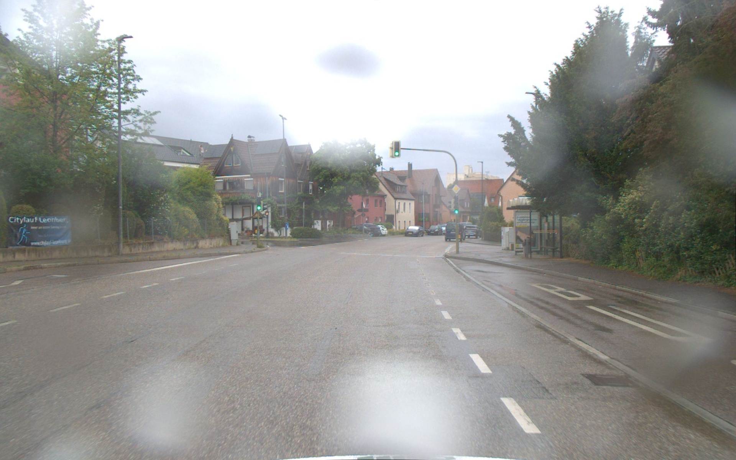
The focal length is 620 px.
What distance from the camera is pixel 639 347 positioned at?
8.19 meters

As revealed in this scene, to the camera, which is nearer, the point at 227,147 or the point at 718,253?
the point at 718,253

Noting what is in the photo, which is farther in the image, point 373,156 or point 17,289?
point 373,156

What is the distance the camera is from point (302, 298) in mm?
13572

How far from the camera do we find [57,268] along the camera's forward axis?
18806 millimetres

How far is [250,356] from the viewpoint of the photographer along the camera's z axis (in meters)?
7.54

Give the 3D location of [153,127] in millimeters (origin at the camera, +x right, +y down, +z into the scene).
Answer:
(-9347, -4022, 26293)

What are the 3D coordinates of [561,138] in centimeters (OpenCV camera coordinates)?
(660, -296, 2188)

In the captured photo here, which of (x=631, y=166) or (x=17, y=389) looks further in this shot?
(x=631, y=166)

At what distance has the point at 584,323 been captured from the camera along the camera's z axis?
409 inches

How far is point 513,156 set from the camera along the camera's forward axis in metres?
25.3

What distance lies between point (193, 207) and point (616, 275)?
82.9 feet

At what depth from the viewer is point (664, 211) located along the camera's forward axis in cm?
1751

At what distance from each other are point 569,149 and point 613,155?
1.58 metres

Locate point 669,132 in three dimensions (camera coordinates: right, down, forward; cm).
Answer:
(576, -174, 1208)

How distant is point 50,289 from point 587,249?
19317 mm

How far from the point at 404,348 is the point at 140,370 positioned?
3.28m

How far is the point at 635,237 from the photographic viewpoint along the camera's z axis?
774 inches

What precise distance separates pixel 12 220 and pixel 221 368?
15.9 metres

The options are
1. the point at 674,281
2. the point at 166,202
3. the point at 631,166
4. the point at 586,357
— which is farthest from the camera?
the point at 166,202

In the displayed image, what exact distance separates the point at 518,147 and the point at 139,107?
1562cm

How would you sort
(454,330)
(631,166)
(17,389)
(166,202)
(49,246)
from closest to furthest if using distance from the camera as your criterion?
(17,389) → (454,330) → (49,246) → (631,166) → (166,202)

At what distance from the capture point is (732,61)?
11.7 meters
